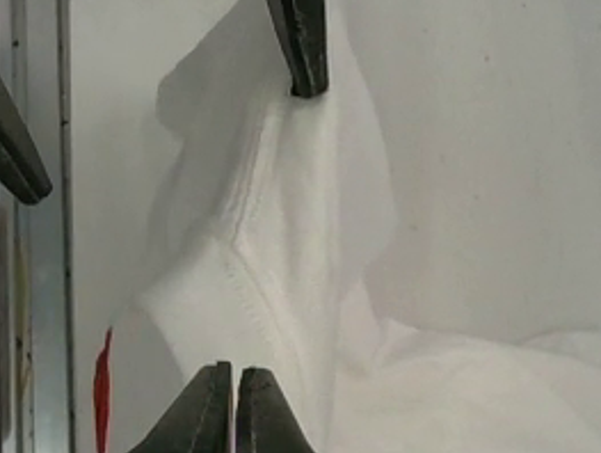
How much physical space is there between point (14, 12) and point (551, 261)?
0.370 meters

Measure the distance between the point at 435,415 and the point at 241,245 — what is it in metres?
0.348

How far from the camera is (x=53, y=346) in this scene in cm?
50.7

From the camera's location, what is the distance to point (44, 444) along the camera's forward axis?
0.489 metres

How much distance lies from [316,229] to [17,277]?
36.5 cm

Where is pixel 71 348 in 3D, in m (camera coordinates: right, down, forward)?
(-0.131, 0.071, 0.508)

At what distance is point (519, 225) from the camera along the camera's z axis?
55.1 centimetres

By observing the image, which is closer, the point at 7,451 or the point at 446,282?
the point at 7,451

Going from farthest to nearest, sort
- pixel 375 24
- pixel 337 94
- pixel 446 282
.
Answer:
pixel 375 24, pixel 446 282, pixel 337 94

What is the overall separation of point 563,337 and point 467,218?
0.297 ft

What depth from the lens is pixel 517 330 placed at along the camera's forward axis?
53.0 centimetres

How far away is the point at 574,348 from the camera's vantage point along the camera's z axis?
0.528 meters

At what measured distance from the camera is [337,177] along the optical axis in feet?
0.697

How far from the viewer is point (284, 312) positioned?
7.38 inches

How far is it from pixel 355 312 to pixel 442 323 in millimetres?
53

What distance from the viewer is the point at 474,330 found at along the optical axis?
528 millimetres

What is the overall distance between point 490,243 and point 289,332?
1.241 ft

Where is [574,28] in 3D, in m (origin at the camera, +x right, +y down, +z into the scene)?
(0.178, -0.128, 0.596)

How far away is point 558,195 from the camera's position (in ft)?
1.833

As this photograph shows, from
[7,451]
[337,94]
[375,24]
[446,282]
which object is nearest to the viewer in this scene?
[337,94]

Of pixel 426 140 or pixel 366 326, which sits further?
pixel 426 140

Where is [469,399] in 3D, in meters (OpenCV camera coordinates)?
(0.097, 0.100, 0.514)

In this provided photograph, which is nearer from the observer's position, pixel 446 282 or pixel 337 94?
pixel 337 94
